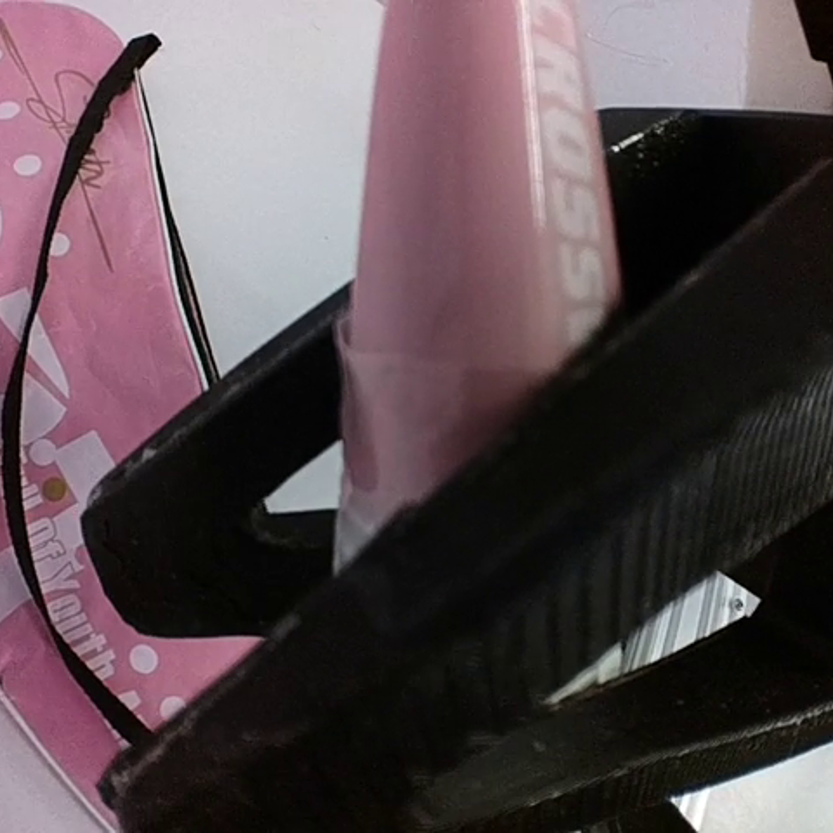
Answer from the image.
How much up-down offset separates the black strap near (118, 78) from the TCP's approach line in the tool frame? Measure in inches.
up by 6.4
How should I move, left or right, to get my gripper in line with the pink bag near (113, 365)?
left
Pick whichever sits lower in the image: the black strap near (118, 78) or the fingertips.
the fingertips
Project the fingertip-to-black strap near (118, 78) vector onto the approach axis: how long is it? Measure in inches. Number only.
12.3
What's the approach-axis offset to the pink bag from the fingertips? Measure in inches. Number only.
6.8
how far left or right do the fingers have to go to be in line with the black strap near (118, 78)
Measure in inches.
left by 10.5
